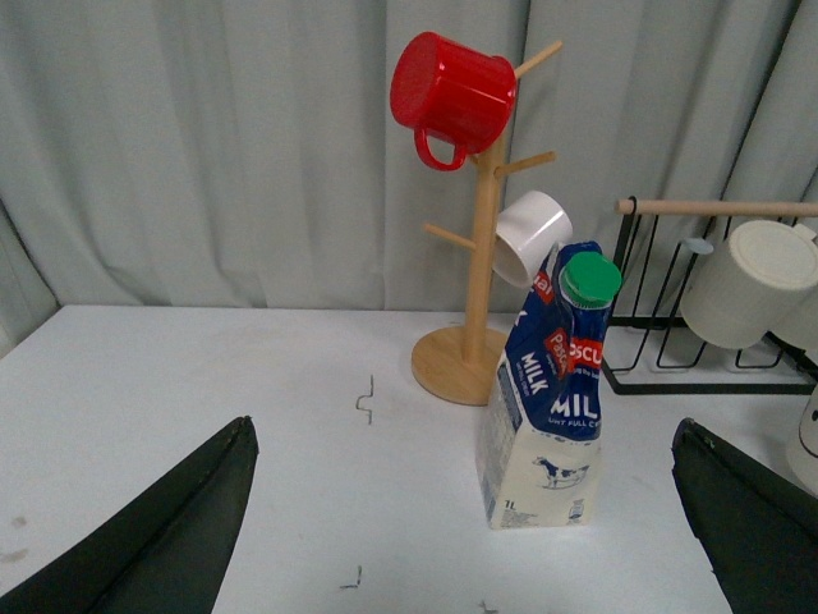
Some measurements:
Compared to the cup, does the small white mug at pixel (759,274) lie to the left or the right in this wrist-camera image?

right

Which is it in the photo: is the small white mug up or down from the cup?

down

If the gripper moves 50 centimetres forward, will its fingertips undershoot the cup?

no

